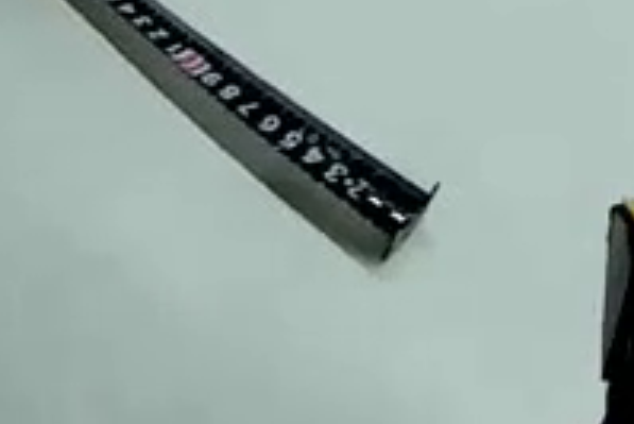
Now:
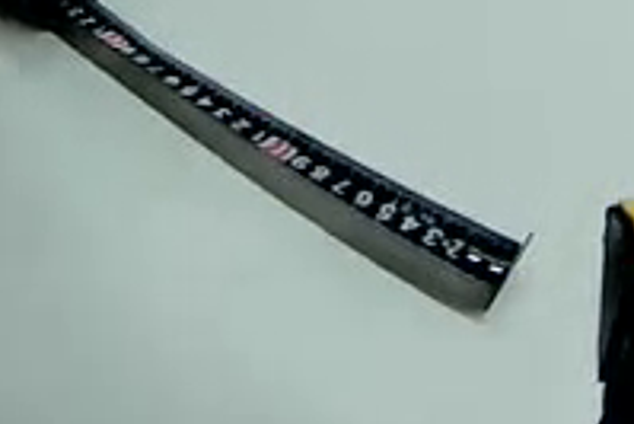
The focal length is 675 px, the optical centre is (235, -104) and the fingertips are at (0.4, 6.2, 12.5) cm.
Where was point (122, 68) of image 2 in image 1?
out of view
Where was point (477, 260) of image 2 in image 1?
[379, 204]
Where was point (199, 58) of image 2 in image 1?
out of view
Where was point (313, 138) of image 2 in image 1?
[230, 57]
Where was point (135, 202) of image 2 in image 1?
[59, 116]
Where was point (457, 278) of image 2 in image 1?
[354, 221]
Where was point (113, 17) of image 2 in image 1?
out of view
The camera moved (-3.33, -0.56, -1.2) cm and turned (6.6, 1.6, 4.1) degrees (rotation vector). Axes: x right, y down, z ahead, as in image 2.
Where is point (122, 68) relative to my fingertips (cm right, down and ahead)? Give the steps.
Same point in image 1: out of view, so can't triangulate
Estimated depth ≈ 29.2 cm
Right of the camera ≈ -5.0 cm
Down from the camera ≈ 7.7 cm
From the fingertips = (right, down, depth) − fingertips = (-5.0, 7.7, 29.2) − (0.4, 6.2, 12.5) = (-5.4, 1.5, 16.7) cm
Would the fingertips close on that exact spot? no
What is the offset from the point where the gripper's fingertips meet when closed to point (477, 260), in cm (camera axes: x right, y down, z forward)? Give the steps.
Same point in image 1: (379, 204)
Lens distortion: too large to triangulate
Estimated depth ≈ 19.4 cm
Right of the camera ≈ 8.2 cm
Down from the camera ≈ 12.3 cm
From the fingertips = (right, down, depth) − fingertips = (8.2, 12.3, 19.4) − (0.4, 6.2, 12.5) = (7.8, 6.1, 6.9) cm
Would the fingertips close on that exact spot? no
